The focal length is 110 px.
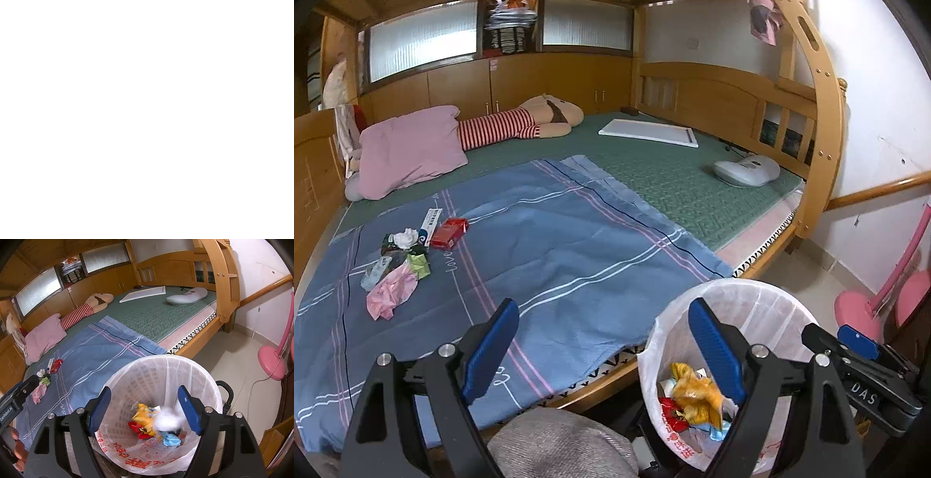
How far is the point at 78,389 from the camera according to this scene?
1.152ft

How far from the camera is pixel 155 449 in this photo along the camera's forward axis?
0.764 ft

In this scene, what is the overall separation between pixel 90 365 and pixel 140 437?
13.21 inches

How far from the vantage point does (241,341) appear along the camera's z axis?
777 millimetres

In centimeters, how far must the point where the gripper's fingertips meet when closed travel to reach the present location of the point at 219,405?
14.7

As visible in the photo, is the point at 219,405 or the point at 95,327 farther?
the point at 95,327

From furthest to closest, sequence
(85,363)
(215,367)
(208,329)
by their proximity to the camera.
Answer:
1. (215,367)
2. (208,329)
3. (85,363)

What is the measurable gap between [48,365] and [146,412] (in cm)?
63.5

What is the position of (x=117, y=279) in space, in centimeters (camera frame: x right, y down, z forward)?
(-42.5, -120.0, 137.0)

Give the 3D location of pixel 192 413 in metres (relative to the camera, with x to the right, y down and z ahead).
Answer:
(0.037, 0.044, 0.077)

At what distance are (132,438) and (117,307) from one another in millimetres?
1011

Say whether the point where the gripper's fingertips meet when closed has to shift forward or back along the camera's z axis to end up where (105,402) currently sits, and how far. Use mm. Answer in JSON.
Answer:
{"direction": "back", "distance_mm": 30}

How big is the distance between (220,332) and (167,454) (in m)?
1.11

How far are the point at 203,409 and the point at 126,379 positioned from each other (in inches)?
9.84

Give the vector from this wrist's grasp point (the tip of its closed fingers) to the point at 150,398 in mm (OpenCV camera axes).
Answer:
(16, 94, 225)

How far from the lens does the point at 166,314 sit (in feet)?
2.00

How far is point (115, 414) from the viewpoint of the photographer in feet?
0.92

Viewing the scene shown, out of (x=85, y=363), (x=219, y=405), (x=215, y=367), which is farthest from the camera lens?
(x=215, y=367)

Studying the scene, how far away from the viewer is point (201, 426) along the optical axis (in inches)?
2.44

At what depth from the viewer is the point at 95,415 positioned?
0.07 meters

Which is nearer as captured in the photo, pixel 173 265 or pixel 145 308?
pixel 145 308

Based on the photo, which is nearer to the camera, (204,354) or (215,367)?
(215,367)

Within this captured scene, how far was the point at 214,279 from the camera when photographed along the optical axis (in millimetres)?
721

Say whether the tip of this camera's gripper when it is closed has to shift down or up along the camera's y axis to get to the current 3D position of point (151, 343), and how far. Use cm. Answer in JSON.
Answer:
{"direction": "up", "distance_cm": 9.2}

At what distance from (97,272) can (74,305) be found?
0.58m

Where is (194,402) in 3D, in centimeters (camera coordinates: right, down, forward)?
(4.1, 3.7, 8.5)

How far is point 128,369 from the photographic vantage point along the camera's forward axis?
301mm
